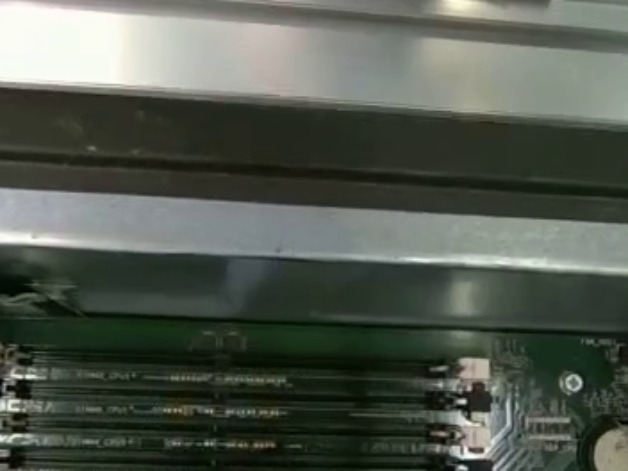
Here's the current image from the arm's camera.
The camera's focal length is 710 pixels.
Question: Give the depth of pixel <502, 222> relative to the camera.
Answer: About 88 millimetres.

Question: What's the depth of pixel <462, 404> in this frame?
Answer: About 223 millimetres.

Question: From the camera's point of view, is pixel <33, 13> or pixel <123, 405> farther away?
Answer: Pixel <33, 13>.

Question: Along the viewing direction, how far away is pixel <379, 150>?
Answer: About 87 millimetres.

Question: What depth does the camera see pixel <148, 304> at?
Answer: About 198 millimetres.

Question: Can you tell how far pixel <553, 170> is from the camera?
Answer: About 90 millimetres.

